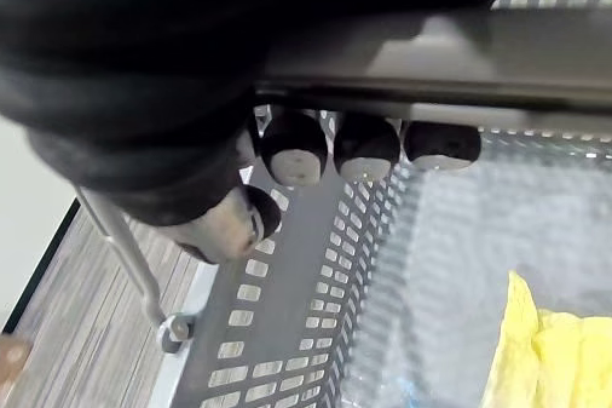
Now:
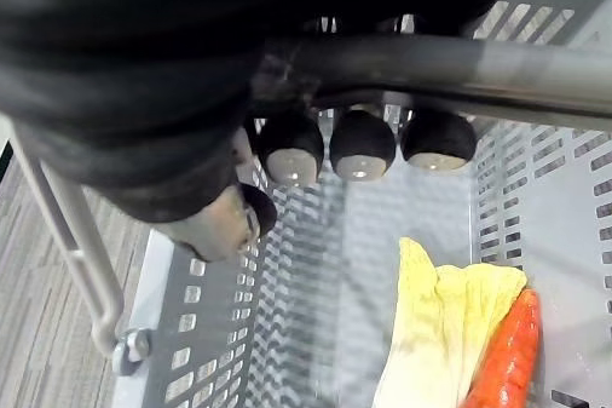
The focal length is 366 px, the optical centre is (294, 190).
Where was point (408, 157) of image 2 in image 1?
on the gripper
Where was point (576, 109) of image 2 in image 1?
on the gripper
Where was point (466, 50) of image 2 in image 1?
moved
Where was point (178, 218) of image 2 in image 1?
on the gripper
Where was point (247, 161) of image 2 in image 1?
on the gripper
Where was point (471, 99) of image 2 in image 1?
on the gripper
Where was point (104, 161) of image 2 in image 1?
on the gripper
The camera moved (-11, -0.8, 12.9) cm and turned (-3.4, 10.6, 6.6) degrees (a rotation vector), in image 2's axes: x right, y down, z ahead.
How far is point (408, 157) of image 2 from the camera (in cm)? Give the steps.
Same point in image 1: it moves with the camera, so can't triangulate
Estimated depth ≈ 9.9 cm
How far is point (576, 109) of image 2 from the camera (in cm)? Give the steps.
Same point in image 1: it moves with the camera, so can't triangulate
Estimated depth ≈ 7.4 cm
